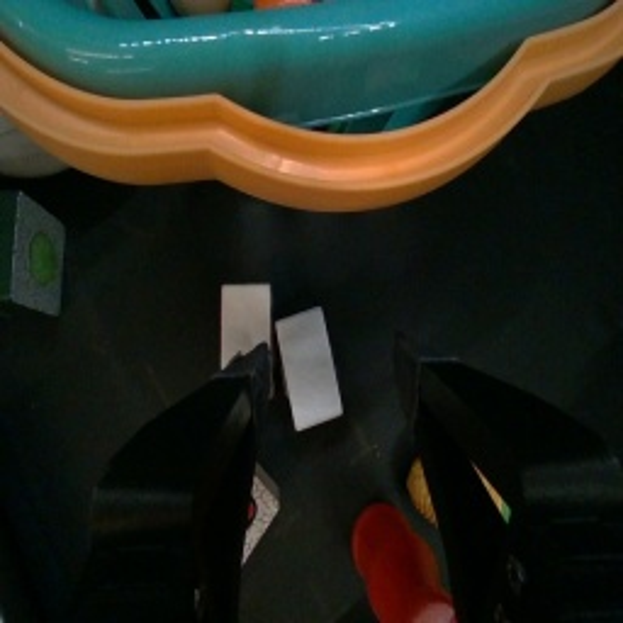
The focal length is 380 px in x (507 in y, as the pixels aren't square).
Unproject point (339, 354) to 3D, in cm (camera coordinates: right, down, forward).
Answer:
(1.2, 1.5, 17.8)

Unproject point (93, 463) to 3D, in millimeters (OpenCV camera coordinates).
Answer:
(-99, 52, 170)

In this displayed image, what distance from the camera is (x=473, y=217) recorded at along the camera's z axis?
189mm

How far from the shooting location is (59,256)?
17.7 centimetres

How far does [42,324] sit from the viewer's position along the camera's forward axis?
0.577 feet

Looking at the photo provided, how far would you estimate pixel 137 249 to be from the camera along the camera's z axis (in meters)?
0.182

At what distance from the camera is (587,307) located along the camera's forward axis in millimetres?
186

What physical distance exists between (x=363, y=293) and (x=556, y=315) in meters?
0.095

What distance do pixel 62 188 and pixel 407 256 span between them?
17.0cm

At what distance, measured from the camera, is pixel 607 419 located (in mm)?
180

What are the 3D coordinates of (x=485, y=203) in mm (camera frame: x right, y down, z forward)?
(86, -40, 190)

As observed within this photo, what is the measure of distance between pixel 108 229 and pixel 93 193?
0.053 ft

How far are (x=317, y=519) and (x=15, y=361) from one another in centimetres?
14.8

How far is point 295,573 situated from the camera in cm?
17.0

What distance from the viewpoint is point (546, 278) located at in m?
0.187

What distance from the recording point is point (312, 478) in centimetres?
17.2

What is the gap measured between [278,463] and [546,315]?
0.455 ft

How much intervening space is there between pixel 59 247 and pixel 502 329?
8.33 inches
